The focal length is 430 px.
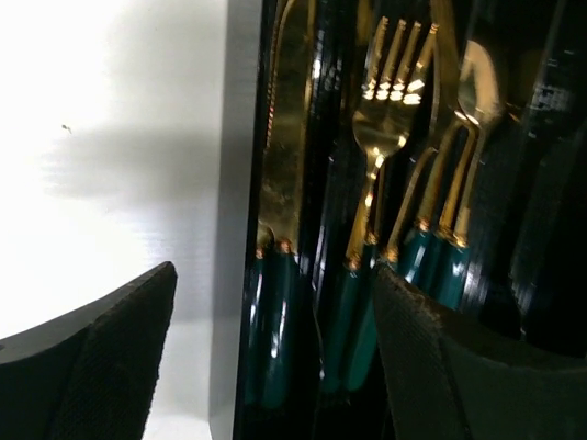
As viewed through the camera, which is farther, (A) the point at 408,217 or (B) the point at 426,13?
(A) the point at 408,217

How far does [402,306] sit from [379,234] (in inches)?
3.93

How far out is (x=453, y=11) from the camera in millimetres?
156

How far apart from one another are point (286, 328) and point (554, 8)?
18.6 cm

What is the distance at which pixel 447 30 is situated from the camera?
0.16 m

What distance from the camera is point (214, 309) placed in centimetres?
20.8

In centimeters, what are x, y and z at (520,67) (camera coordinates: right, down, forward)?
(10.0, -6.7, 19.0)

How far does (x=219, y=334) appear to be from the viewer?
0.649 ft

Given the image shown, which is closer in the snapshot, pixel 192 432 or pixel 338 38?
pixel 338 38

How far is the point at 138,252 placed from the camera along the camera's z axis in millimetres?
187

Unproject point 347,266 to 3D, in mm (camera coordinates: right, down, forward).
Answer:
(25, 22, 203)

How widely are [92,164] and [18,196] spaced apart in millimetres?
30

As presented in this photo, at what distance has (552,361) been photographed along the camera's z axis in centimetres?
6.8

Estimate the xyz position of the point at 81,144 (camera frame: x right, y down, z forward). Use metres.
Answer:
(-0.081, -0.029, 0.164)

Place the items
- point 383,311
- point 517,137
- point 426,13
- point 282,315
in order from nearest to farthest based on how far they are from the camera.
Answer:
point 383,311, point 426,13, point 282,315, point 517,137

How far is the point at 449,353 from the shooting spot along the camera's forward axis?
0.252ft

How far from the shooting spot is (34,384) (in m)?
0.07

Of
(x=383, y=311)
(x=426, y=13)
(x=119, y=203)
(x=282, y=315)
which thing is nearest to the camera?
(x=383, y=311)

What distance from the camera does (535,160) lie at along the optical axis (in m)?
0.24

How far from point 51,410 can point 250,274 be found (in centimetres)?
8.4

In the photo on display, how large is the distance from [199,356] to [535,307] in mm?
215

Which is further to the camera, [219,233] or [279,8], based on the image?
[219,233]

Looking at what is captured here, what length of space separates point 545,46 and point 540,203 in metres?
0.10
